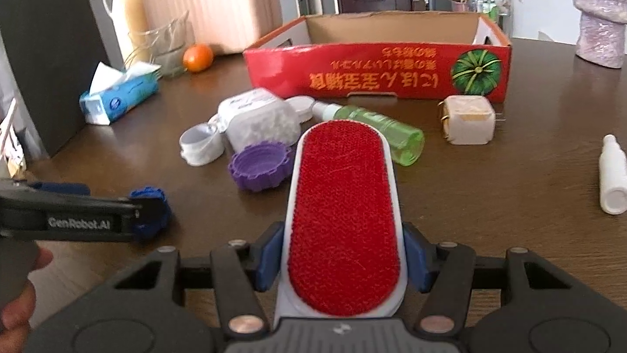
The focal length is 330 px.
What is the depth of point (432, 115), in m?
0.34
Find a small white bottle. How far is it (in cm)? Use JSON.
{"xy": [615, 180], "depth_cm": 18.4}
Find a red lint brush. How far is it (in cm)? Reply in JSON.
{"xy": [343, 253], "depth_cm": 11.8}
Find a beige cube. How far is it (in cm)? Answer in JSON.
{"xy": [467, 115], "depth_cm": 27.5}
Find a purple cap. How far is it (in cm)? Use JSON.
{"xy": [260, 167], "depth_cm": 27.0}
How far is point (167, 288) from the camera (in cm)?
6.5
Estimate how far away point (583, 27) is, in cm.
46.4
